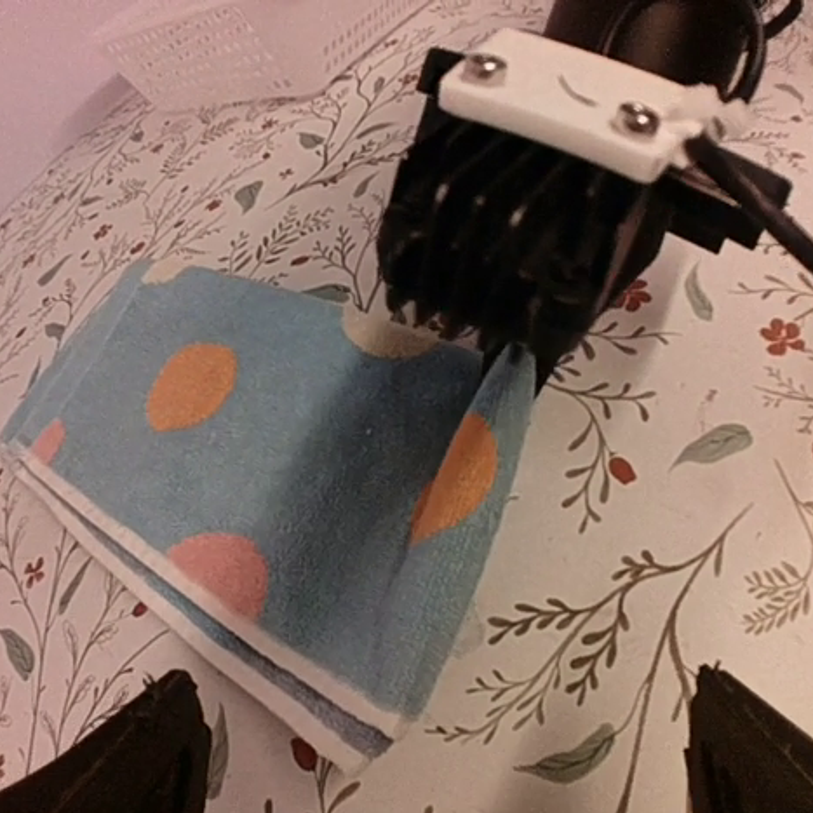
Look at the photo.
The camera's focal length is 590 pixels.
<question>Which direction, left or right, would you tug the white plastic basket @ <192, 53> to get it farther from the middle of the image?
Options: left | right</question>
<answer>left</answer>
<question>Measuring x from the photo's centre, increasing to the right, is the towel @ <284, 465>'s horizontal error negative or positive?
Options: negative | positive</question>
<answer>negative</answer>
